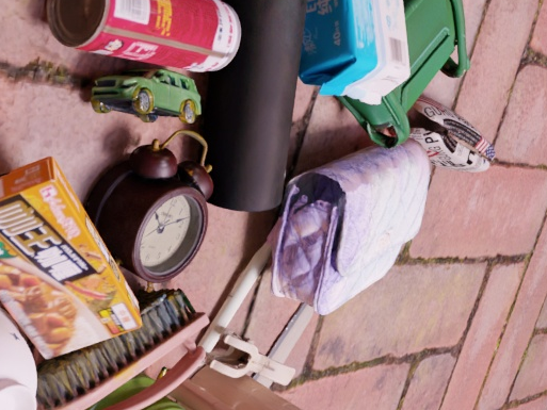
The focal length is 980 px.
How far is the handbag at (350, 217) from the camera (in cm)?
89.7
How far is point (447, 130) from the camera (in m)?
0.975
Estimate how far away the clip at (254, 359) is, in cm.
87.5
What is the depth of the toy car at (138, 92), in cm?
66.8
